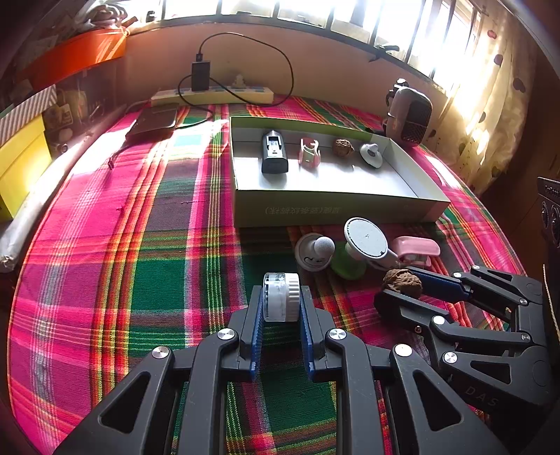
If I'm looking through this camera, how far away is the small white round container at (282, 296)?
[A] 105 mm
[B] 163 mm
=> A
How far is the shallow green-sided box at (336, 208) from where the picture was taken?
[A] 339 mm
[B] 164 mm
=> B
From the camera, how far is the white knob at (371, 154)?
[A] 168 mm
[B] 260 mm
[C] 108 mm
=> B
Is the pink clip at (308, 152) less than 100 mm from the camera?
[A] Yes
[B] No
=> B
How far from the camera would you say the spot at (286, 86) is?
[A] 751 mm
[B] 469 mm
=> B
